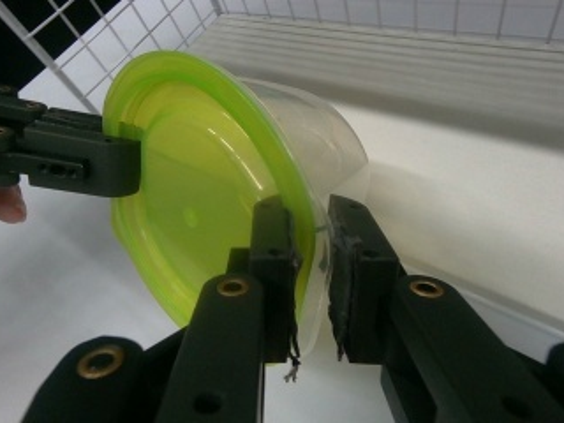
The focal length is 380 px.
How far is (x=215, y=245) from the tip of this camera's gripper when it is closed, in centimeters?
4.3

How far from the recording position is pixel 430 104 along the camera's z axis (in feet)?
0.725

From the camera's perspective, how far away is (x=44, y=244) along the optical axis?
0.273m

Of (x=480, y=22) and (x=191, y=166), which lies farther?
(x=480, y=22)

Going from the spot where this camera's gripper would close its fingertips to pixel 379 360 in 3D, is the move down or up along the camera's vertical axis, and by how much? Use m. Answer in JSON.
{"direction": "down", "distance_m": 0.025}

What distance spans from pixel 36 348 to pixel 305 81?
241mm

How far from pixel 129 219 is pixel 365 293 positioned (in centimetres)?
12.4

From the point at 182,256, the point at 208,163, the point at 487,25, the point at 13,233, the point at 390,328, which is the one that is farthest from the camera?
the point at 13,233

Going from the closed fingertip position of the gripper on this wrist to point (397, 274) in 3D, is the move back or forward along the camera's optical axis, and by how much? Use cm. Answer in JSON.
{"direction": "back", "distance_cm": 3.7}

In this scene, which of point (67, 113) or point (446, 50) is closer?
point (67, 113)

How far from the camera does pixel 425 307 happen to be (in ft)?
0.216

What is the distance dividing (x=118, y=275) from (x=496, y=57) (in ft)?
0.860

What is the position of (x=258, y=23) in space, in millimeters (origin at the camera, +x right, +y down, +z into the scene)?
(-20, -160, 324)

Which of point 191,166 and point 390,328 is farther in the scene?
point 191,166

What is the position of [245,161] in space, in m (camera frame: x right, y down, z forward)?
(-0.012, -0.016, 0.123)

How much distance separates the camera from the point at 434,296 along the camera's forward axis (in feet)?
0.227

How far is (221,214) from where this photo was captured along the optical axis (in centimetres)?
13.9

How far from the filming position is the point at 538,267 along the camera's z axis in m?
0.159

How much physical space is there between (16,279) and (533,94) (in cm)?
34.2

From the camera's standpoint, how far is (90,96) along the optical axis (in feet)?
1.218

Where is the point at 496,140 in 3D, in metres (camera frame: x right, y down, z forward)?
(0.108, -0.036, 0.197)

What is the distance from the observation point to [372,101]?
236 millimetres

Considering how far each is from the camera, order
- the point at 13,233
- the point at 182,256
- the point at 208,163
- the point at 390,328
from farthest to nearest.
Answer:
the point at 13,233
the point at 182,256
the point at 208,163
the point at 390,328

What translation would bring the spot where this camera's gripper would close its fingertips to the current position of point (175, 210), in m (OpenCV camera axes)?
(-0.048, -0.007, 0.041)

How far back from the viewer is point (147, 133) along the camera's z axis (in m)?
0.152

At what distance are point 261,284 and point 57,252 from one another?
24.4cm

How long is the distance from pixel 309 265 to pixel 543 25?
0.747 feet
